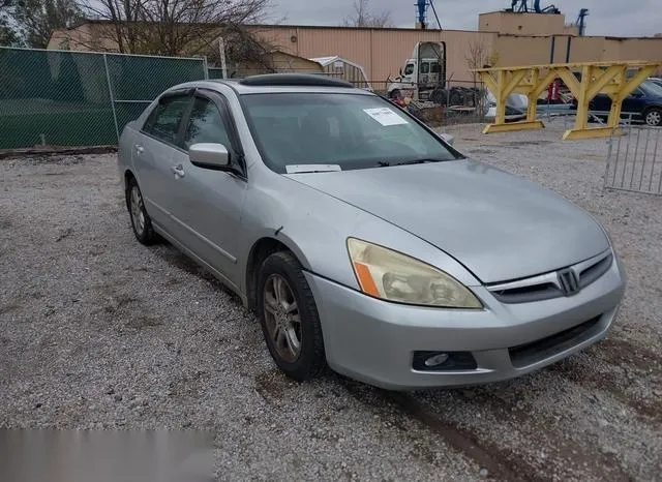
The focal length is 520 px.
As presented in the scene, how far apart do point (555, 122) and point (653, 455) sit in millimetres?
18765

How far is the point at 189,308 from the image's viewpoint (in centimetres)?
377

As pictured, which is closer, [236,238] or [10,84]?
[236,238]

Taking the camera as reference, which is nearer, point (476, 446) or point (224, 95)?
point (476, 446)

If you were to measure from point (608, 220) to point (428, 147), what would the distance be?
11.0 ft

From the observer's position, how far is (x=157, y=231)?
15.3 feet

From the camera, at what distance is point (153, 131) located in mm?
4684

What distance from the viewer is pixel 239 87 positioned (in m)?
3.67

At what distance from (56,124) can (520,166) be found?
946cm

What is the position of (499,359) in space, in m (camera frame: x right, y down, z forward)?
(0.72, 0.51, 2.24)

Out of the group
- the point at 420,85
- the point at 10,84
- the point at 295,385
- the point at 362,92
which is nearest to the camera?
the point at 295,385

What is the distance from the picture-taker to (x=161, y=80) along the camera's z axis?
38.8 feet

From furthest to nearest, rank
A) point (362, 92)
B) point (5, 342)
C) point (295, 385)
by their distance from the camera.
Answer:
1. point (362, 92)
2. point (5, 342)
3. point (295, 385)

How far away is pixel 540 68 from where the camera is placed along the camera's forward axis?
14352 mm

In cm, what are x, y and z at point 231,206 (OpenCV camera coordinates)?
(-60, -21, 317)

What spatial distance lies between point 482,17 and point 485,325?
54.6 metres

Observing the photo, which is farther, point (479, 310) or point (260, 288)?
point (260, 288)

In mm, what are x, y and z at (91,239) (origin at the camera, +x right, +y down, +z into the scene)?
(-2474, -16, 5418)

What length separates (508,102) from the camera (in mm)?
19641

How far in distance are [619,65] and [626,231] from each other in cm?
919

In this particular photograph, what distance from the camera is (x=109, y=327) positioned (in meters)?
3.51

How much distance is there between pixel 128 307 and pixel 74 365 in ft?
2.70

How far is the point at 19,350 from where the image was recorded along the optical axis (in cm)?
322
